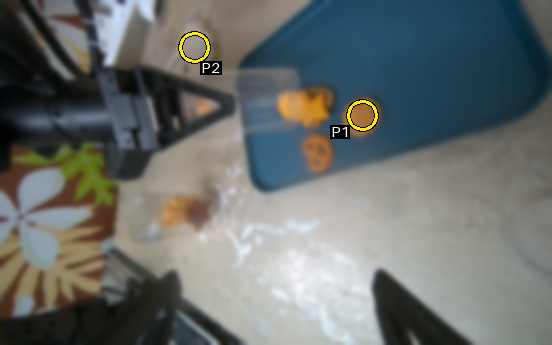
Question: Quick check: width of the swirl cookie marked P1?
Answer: About 3.9cm

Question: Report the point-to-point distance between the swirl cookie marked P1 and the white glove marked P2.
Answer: About 39.0cm

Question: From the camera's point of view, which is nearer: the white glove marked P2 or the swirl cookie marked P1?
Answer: The swirl cookie

